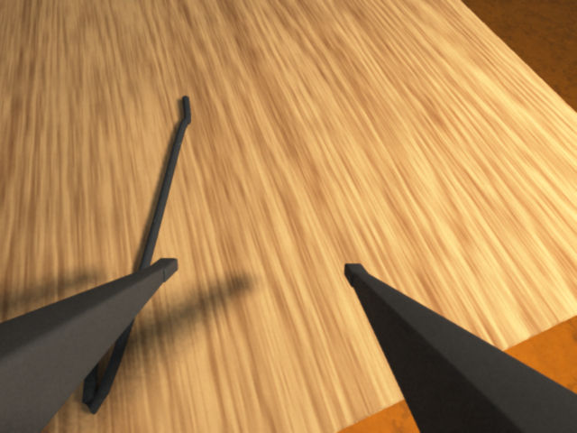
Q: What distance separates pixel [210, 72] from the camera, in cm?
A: Estimated at 29 centimeters.
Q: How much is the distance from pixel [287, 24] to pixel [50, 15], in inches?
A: The distance is about 11 inches.
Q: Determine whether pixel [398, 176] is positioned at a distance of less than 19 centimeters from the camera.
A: no
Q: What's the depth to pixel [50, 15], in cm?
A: I'd estimate 31 centimeters.
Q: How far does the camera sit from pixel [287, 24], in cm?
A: Approximately 34 centimeters.
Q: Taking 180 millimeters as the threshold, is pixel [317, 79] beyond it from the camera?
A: yes
